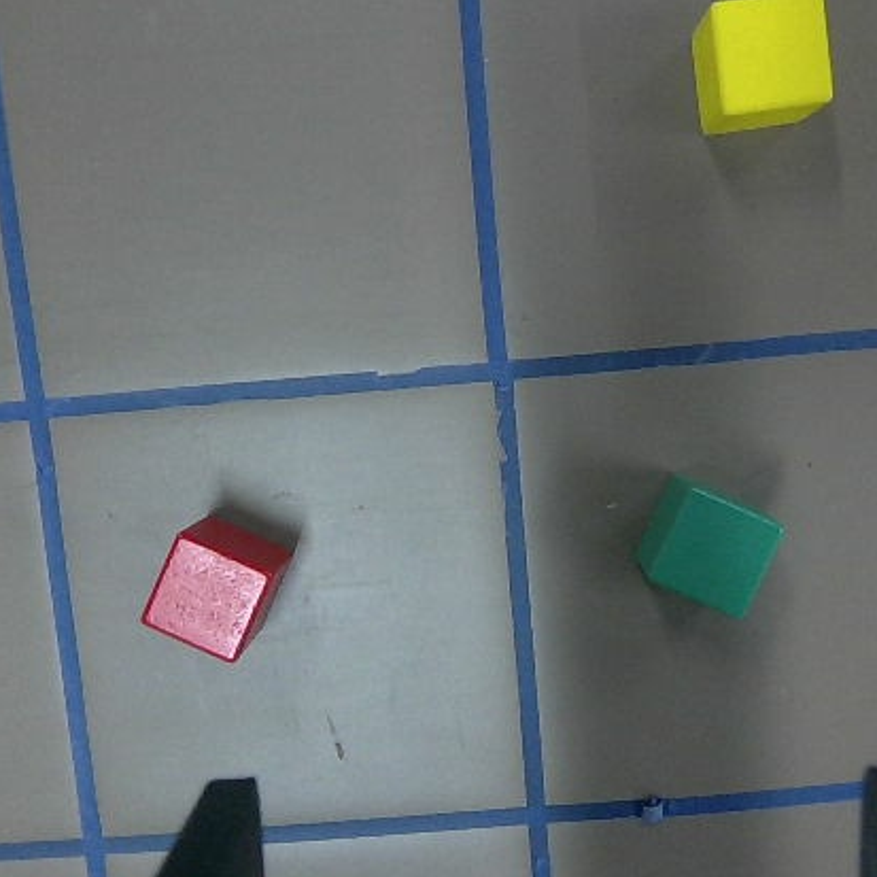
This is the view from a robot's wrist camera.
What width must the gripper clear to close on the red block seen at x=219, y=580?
0.052 meters
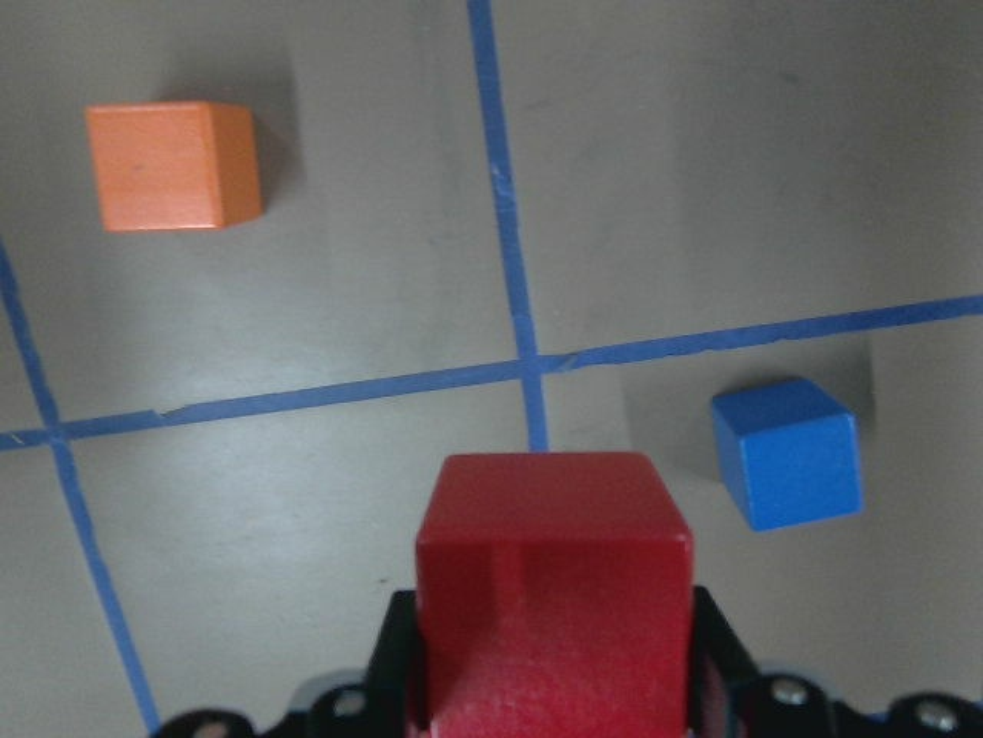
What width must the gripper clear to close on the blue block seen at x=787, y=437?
0.064 meters
